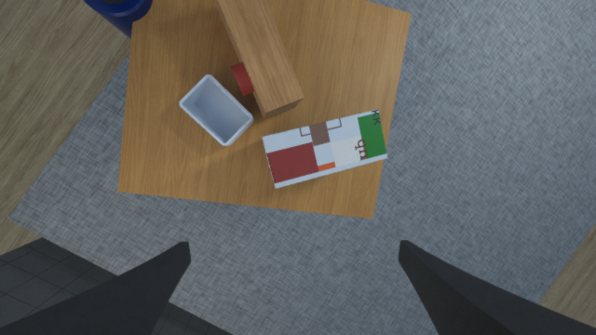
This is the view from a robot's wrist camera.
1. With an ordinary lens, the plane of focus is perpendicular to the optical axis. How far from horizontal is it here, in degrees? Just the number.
11
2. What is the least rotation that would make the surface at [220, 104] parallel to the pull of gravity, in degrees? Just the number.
90
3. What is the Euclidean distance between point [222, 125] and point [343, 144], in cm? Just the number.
19.8
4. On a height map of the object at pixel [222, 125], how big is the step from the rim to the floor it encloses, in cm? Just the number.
3.6
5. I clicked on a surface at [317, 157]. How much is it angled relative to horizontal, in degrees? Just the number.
0
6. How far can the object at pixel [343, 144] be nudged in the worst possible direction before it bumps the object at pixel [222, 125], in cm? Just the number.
2.9
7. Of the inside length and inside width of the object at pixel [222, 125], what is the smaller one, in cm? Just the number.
5.4
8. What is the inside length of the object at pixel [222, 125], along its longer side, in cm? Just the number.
7.9
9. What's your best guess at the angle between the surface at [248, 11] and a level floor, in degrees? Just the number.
0
